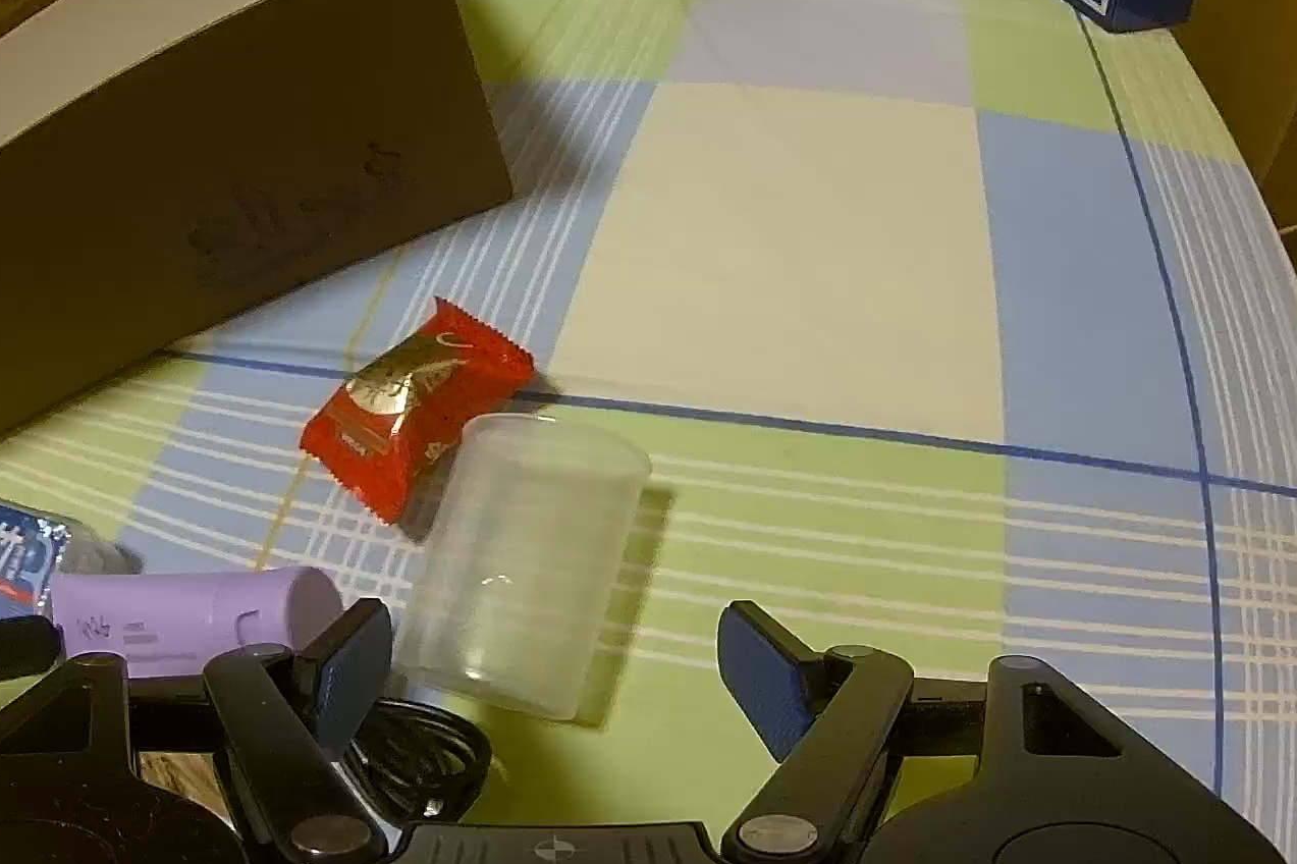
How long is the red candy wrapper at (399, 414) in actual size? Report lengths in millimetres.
About 68 millimetres.

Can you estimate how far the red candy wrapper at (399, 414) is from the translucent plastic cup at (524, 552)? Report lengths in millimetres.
I get 55 millimetres.

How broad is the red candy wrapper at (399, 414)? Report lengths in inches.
Probably around 1.4 inches.

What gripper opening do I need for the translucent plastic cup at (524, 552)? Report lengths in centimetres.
Approximately 5.5 centimetres.

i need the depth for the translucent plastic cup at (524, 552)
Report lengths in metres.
Estimated at 0.213 metres.

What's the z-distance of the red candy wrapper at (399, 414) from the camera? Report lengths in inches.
About 8.7 inches.

